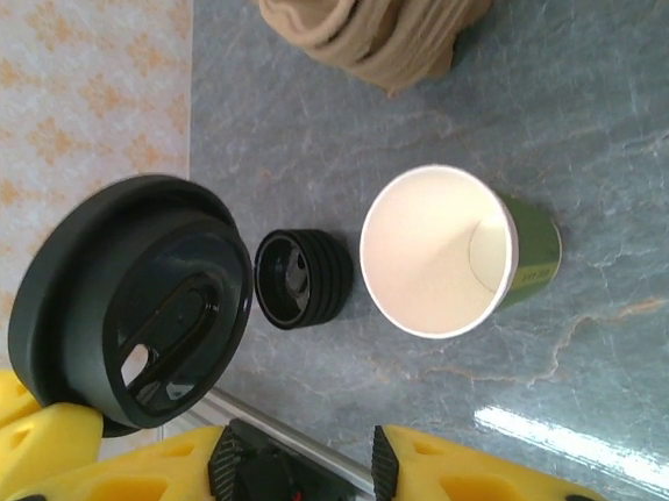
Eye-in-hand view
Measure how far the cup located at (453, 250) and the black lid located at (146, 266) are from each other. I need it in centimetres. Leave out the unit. 24.5
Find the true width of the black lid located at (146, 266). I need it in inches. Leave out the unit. 2.8
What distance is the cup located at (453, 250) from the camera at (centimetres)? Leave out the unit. 31.7
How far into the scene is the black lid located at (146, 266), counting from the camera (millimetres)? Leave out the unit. 123
